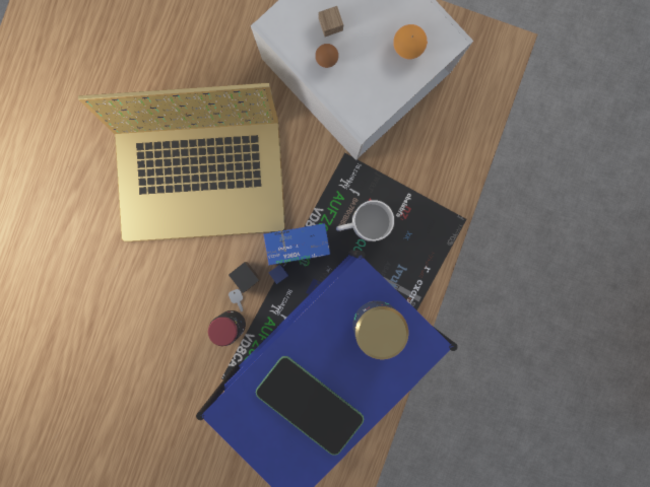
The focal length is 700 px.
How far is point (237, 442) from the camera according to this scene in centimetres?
108.3

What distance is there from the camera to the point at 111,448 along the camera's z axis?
152.3 centimetres

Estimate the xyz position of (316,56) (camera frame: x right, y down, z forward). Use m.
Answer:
(-0.015, -0.336, 1.264)

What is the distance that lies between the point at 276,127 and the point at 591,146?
1.41 meters

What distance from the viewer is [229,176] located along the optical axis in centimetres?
151.2

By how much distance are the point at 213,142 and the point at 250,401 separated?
642mm

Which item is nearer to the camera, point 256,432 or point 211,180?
point 256,432

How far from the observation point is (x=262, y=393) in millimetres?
1075

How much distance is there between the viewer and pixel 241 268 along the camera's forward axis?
1477mm

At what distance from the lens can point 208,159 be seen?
4.963 feet

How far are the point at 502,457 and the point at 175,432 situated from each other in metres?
1.37

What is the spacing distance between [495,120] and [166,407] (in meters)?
0.95

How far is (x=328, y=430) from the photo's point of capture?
1.07m

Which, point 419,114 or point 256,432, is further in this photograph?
point 419,114

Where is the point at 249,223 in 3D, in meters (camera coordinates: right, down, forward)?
(-0.163, -0.043, 1.513)

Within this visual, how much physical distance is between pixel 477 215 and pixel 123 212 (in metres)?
1.36

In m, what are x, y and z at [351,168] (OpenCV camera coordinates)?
(0.058, -0.161, 1.522)

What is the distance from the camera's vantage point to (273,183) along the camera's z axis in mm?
1513

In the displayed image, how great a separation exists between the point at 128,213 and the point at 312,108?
1.493ft

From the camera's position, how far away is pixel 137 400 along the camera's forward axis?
1524 millimetres
